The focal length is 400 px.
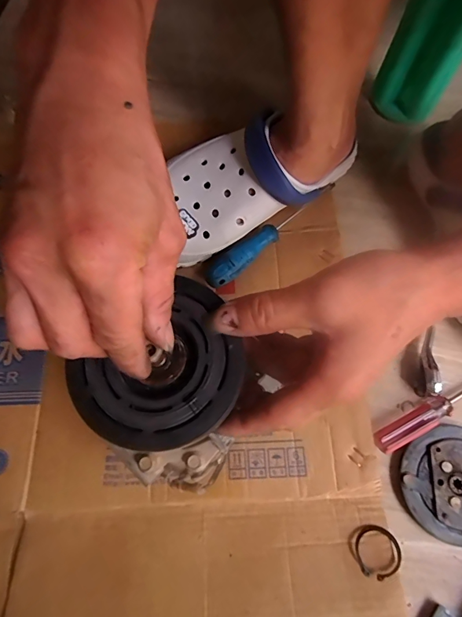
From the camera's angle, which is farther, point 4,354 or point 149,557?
point 4,354

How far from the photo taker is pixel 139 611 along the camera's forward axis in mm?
326

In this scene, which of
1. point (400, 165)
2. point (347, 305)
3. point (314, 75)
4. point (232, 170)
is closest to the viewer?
point (347, 305)

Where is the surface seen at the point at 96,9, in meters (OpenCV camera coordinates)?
(-0.055, -0.122, 0.161)

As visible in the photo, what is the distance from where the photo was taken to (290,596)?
32.6 cm

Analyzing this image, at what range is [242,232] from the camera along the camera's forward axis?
0.421 m

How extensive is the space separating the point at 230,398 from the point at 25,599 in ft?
0.910

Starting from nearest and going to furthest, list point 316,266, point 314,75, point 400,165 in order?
point 314,75 → point 316,266 → point 400,165

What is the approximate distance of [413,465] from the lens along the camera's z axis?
36.9cm

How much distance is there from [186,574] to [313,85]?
1.381ft

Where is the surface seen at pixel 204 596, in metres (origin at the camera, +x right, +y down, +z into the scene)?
(-0.022, 0.239, 0.329)

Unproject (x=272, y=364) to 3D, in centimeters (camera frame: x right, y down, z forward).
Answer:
(2.9, 3.9, 27.8)

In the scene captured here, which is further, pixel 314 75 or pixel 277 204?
pixel 277 204

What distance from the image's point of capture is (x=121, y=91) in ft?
0.544

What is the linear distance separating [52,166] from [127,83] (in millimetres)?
49

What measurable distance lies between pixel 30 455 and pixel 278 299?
310 mm

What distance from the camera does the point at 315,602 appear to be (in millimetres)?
323

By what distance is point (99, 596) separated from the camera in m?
0.332

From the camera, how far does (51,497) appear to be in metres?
0.368

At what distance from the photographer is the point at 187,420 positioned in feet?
0.718

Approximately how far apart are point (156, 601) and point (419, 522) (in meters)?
0.239

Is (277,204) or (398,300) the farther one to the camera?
(277,204)

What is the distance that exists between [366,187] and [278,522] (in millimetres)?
393
